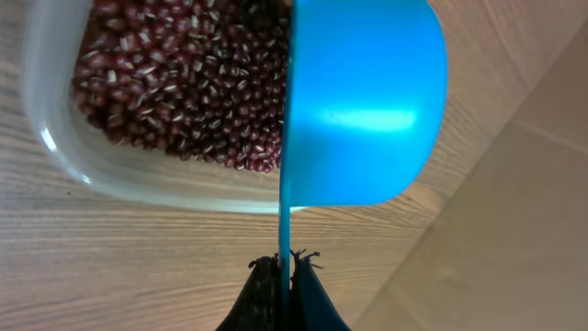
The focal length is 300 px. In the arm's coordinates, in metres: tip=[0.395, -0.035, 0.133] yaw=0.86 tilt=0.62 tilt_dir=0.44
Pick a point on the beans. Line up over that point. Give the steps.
Beans: at (184, 74)
Where the gripper would land: (198, 142)
Error right in the image ≈ 0.001 m
Error up in the image ≈ 0.034 m
Image right, in the arm's axes = (cos(yaw), sin(yaw)) = (cos(0.86), sin(0.86)) = (0.652, 0.758)
Image up, in the arm's axes = (-sin(yaw), cos(yaw)) = (-0.758, 0.652)
Move = error right * image right + error up * image up = 0.001 * (0.652, 0.758) + 0.034 * (-0.758, 0.652) = (-0.025, 0.023) m
Goal = tip + move = (0.395, -0.035) + (-0.025, 0.023) = (0.370, -0.012) m
Length of the move = sqrt((-0.025)^2 + 0.023^2) = 0.034 m
Lined up before moving (within 0.02 m)? 0.034 >= 0.02, so no
